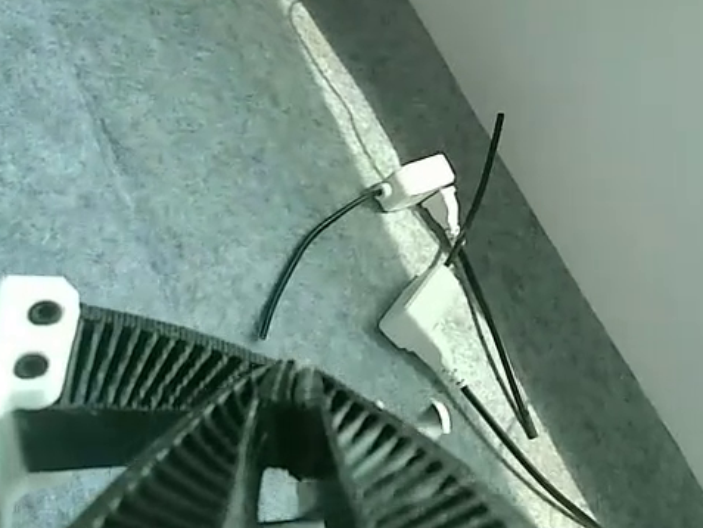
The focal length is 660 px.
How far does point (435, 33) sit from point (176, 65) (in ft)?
0.89

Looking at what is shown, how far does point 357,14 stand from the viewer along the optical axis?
0.51m

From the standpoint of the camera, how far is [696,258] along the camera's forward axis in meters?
0.49

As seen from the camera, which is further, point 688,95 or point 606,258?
point 606,258

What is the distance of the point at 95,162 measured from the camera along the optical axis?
35.1cm

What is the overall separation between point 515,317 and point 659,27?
0.23 meters

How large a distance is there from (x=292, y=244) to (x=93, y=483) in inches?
6.63

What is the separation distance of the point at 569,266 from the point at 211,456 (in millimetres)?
488

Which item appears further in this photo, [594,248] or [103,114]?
[594,248]

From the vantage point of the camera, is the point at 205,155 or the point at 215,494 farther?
the point at 205,155

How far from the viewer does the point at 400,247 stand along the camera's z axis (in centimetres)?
43.9

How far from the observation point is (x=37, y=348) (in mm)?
114

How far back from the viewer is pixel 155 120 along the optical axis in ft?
1.25

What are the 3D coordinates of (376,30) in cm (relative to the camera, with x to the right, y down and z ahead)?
(2.0, -18.3, 51.7)

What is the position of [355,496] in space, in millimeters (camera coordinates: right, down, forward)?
(1, 33, 94)

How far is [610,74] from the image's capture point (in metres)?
0.49

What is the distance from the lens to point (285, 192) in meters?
0.41

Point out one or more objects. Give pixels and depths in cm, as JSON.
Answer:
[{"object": "white plug", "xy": [419, 180], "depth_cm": 44.7}, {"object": "white socket block", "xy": [428, 313], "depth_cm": 40.8}]
